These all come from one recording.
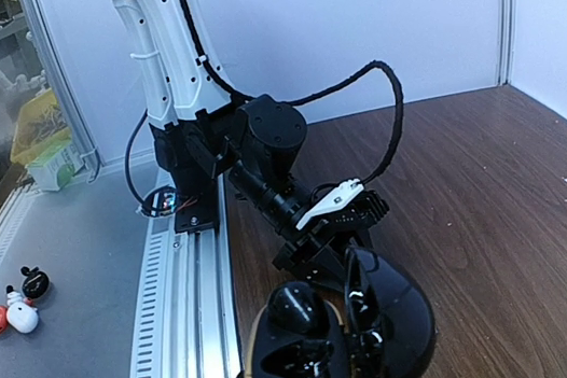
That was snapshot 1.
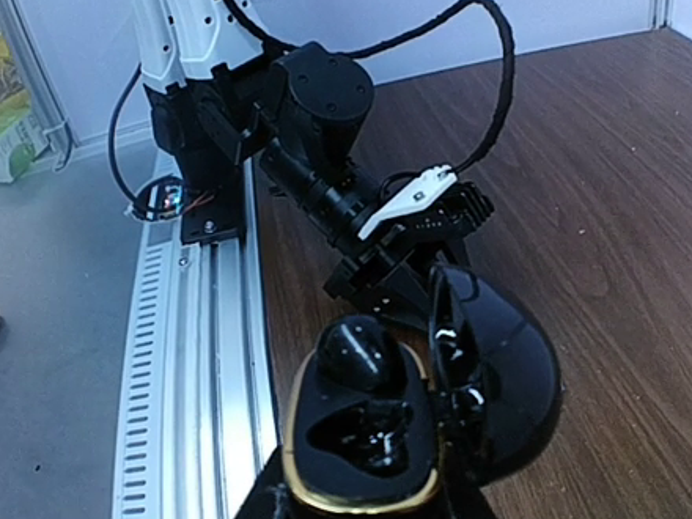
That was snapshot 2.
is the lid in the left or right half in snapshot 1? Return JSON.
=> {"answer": "right"}
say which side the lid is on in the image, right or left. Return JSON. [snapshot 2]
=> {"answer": "right"}
